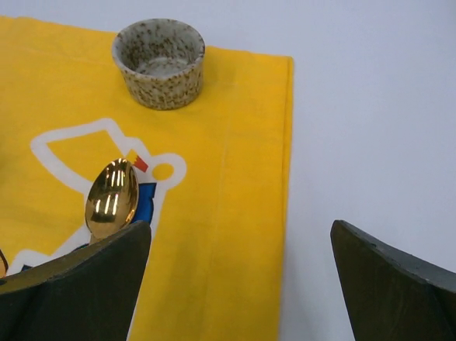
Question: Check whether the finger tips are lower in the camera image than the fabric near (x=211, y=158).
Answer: yes

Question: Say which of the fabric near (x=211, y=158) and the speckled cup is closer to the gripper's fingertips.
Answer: the fabric

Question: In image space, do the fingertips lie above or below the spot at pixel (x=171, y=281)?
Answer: above

